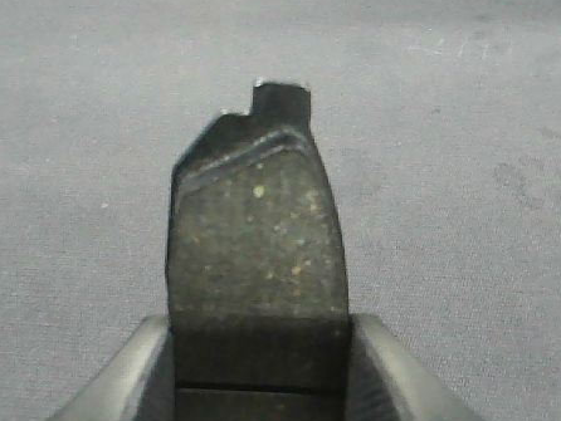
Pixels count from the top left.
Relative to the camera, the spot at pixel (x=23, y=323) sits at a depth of thirty-five centimetres.
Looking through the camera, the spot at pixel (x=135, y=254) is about thirty-nine centimetres away.
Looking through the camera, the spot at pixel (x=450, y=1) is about sixty centimetres away.
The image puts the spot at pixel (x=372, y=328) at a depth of eleven centimetres.
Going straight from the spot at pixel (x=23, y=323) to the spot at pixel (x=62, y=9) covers thirty-eight centimetres.
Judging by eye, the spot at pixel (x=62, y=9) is sixty-two centimetres from the camera.
